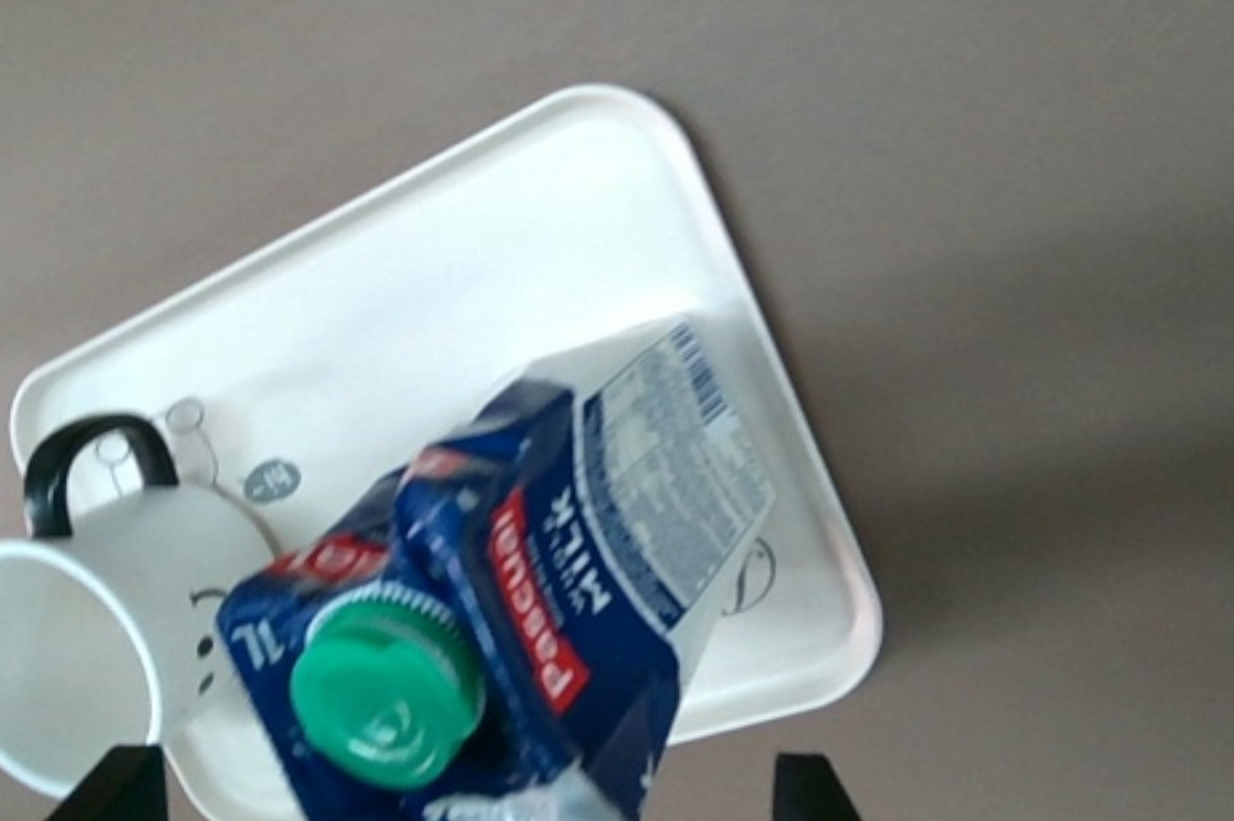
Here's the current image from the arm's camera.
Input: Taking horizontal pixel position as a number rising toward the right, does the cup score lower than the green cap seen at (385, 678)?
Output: Yes.
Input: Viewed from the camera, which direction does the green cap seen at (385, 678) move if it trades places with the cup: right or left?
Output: Left.
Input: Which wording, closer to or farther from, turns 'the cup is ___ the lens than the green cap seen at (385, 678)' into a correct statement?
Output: Farther from.
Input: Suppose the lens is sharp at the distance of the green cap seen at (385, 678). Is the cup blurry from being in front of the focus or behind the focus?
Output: Behind the focus.
